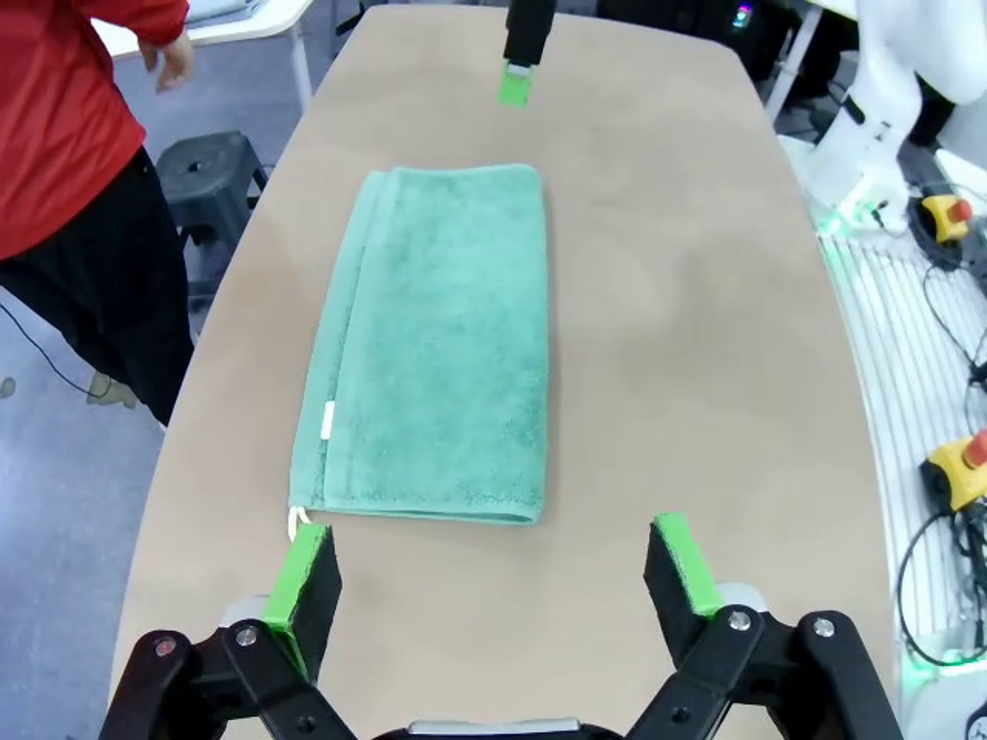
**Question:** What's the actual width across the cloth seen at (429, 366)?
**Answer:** around 18.6 cm

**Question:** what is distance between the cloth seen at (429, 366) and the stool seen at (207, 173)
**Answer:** around 113.1 cm

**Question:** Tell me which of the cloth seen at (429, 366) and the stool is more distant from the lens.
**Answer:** the stool

